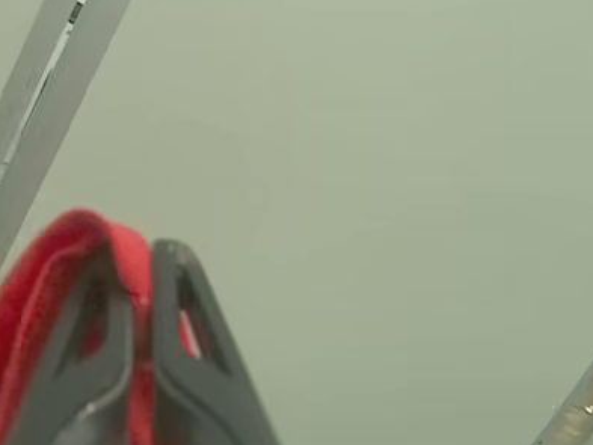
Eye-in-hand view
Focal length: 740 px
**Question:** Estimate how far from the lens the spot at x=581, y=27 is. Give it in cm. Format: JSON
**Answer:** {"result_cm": 98.2}

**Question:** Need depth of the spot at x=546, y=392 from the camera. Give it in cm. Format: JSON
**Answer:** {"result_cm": 125.6}

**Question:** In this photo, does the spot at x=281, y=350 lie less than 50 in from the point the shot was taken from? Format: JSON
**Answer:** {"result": true}

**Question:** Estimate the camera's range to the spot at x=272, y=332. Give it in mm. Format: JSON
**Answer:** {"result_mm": 943}

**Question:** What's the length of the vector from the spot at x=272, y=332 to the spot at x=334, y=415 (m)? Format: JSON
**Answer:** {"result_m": 0.189}

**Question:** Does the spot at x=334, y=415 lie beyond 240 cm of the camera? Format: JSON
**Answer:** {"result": false}

